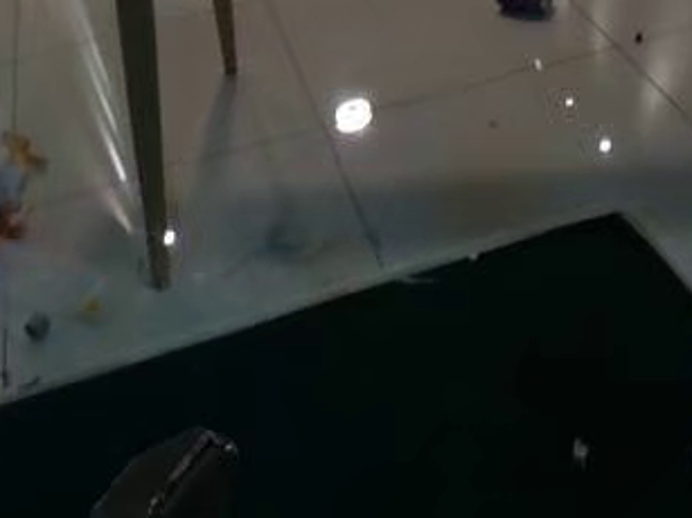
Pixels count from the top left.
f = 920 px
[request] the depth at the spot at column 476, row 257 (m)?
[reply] roughly 1.20 meters
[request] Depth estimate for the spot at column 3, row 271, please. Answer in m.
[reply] roughly 1.35 meters
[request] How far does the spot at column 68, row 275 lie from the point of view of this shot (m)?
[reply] roughly 1.31 meters
